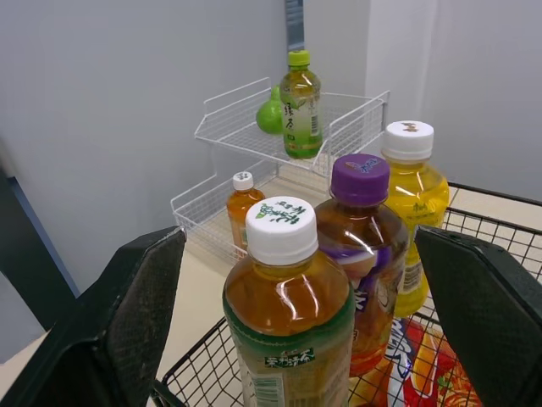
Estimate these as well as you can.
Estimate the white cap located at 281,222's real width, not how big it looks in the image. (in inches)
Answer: Just about 1.2 in.
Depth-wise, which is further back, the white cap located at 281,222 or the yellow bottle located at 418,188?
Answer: The yellow bottle lies farther out.
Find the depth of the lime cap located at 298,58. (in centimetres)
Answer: 45.7 cm from the camera.
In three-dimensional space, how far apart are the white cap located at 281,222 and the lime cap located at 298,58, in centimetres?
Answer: Roughly 38.1 cm.
